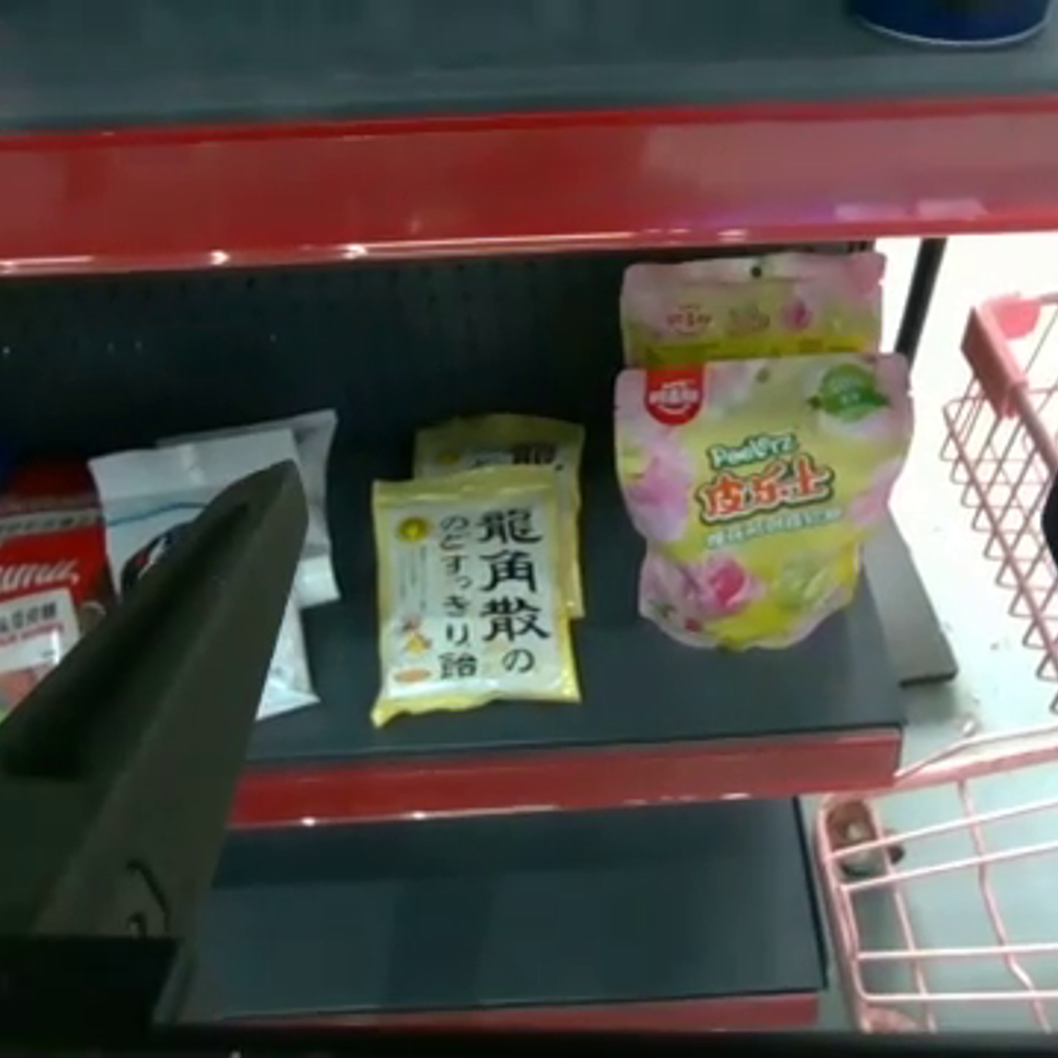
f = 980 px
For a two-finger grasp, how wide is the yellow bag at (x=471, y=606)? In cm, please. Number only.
11.9
